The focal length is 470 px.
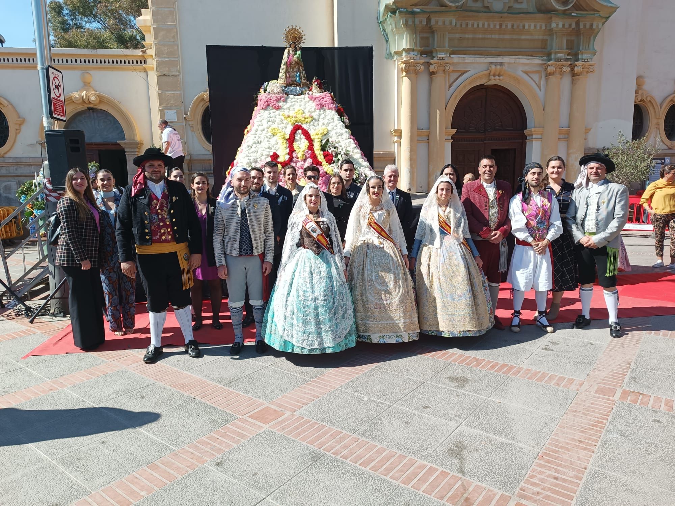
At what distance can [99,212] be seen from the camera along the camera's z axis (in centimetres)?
485

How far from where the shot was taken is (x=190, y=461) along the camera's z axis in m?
2.79

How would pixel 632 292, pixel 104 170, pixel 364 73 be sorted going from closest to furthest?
pixel 104 170 < pixel 632 292 < pixel 364 73

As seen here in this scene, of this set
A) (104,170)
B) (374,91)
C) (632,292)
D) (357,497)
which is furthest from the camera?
(374,91)

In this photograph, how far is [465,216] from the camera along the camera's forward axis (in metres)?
4.86

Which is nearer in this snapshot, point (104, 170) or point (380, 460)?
point (380, 460)

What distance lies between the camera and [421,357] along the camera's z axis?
430 cm

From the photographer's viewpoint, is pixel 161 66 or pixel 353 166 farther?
pixel 161 66

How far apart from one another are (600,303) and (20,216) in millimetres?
14820

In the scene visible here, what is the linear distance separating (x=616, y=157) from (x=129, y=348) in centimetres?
1312

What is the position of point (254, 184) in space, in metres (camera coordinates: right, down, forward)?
(-0.91, -0.75, 5.11)

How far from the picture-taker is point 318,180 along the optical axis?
5.81m

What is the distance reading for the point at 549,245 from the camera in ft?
16.4

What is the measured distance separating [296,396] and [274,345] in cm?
74

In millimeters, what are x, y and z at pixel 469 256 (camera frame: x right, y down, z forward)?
(1331, 36, 4707)

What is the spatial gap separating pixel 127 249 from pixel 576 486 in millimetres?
3872

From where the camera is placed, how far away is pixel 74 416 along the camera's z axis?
3354mm

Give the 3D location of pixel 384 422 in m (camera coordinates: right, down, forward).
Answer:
(0.32, 1.16, 3.19)

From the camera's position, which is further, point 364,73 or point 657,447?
point 364,73

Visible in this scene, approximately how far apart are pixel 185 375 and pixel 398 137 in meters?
9.72

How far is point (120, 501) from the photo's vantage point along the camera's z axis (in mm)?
2453

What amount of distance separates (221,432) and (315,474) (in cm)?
79

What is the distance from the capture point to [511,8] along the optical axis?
11.9 meters
